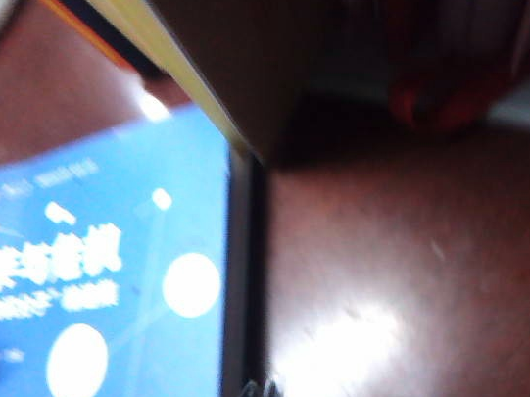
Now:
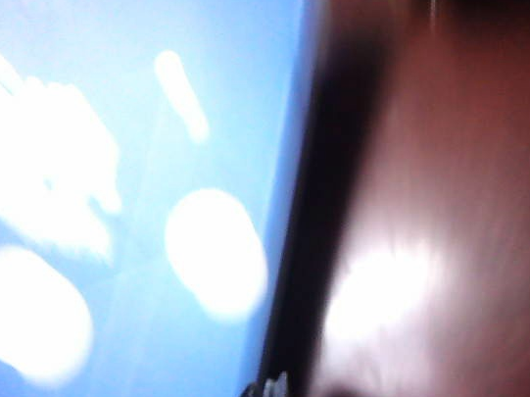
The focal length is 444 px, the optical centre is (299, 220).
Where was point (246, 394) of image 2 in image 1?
on the gripper
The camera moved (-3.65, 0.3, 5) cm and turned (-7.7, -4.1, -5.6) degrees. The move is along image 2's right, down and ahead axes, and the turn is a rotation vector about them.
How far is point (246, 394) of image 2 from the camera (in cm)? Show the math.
Same point in image 1: it moves with the camera, so can't triangulate
Depth by eye ≈ 9.0 cm
